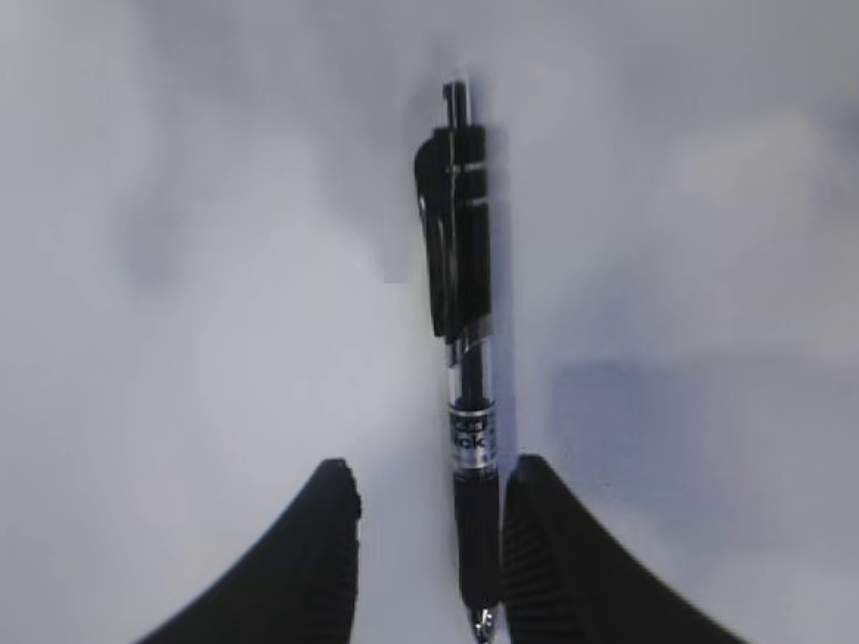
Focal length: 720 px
- gripper-frame offset to the pen at (x=464, y=340) (inches): right 0, then up 0, then forward 2
